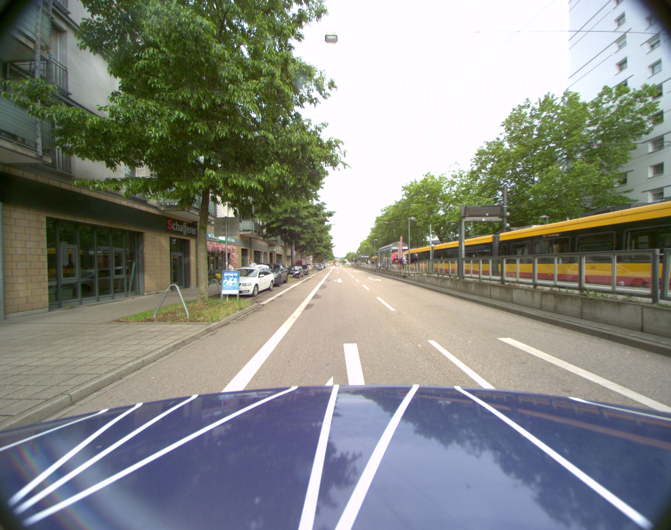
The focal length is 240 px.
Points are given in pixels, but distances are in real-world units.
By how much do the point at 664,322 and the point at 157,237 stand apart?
16.5 metres

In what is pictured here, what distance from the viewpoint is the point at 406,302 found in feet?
31.8

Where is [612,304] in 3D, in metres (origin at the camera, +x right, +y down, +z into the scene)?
(5.40, 0.72, 4.61)

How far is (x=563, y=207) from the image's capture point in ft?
86.2

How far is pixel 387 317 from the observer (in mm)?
7168

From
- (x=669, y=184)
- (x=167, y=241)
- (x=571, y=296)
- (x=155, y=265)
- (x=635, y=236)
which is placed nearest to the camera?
(x=571, y=296)

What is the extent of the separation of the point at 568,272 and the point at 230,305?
50.5ft

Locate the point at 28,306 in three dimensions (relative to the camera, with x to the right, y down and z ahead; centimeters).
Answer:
(-893, 113, 683)

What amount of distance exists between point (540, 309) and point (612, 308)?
1.54 metres

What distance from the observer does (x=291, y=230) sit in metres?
23.0

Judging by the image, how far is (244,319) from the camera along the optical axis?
7589 millimetres

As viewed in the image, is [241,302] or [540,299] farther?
[241,302]

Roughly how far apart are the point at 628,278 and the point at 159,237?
2038cm

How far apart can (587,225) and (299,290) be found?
48.3ft

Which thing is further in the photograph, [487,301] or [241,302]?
[241,302]

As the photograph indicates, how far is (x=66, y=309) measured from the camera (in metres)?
8.08

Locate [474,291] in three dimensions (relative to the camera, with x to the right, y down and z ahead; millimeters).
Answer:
(5294, 906, 9070)

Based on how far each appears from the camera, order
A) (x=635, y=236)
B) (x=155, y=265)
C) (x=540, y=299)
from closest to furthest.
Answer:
(x=540, y=299) → (x=635, y=236) → (x=155, y=265)

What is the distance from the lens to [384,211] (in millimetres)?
60824

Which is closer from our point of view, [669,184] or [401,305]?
[401,305]

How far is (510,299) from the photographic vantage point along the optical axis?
7143 mm

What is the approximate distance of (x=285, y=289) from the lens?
15997 mm

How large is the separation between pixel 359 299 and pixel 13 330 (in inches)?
411
